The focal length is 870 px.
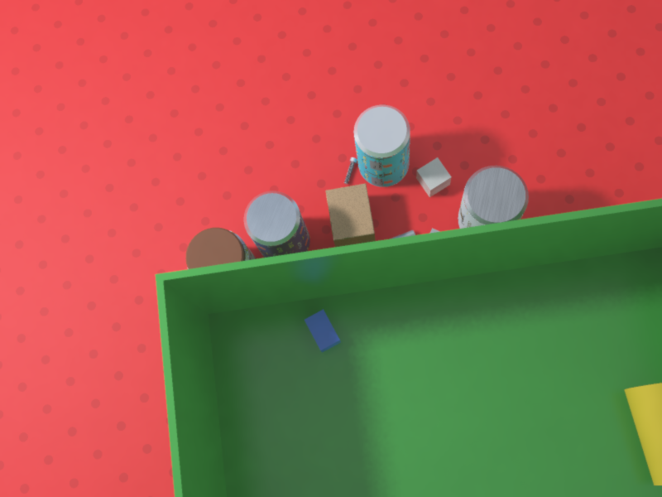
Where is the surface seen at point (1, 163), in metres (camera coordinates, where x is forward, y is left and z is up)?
(1.178, 0.447, 0.115)

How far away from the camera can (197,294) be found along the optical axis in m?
0.98

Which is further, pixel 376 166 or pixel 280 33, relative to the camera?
pixel 280 33

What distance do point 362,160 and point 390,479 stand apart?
38.5 centimetres

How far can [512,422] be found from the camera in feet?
3.43

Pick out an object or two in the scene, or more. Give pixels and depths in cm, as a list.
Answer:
- can (382,145): 101.3 cm
- block (322,330): 106.7 cm

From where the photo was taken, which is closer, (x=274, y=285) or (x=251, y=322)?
(x=274, y=285)

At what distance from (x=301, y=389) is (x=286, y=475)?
10.3 cm

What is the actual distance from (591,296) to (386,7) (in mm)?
473

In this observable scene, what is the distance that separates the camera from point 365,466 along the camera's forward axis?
3.432 feet

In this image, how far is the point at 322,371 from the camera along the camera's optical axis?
1.08m

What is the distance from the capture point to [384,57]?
117.1cm

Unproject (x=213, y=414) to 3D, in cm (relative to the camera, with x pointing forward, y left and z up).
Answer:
(104.2, 14.1, -19.9)

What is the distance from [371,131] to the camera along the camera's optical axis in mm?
1018

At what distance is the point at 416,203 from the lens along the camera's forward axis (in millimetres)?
1120

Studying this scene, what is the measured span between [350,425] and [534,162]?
1.340ft

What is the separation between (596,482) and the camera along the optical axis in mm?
1022

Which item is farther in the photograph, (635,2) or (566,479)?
(635,2)
